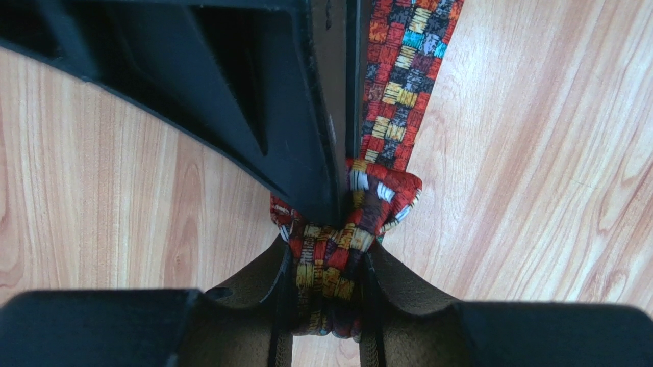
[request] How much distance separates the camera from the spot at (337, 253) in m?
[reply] 0.106 m.
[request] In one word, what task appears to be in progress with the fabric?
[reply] Folding
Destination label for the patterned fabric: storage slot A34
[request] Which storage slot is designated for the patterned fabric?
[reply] The patterned fabric is designated for storage slot A34.
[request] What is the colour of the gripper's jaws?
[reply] Black
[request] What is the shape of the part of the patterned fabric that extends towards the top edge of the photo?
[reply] A long, flat strip
